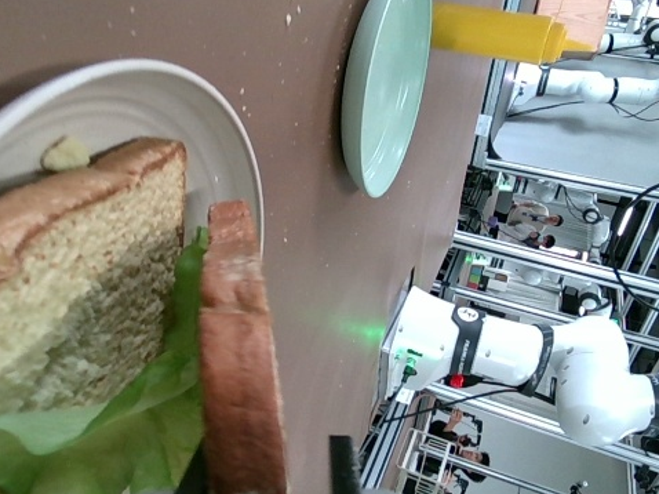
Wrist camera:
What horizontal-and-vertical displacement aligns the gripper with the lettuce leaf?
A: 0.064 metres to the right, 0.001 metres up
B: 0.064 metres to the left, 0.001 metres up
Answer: B
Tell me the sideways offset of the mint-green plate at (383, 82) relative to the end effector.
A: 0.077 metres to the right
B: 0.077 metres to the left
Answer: A
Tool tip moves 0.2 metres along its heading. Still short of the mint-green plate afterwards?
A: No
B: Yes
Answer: B
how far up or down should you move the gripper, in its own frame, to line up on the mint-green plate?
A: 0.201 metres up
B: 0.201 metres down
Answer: A
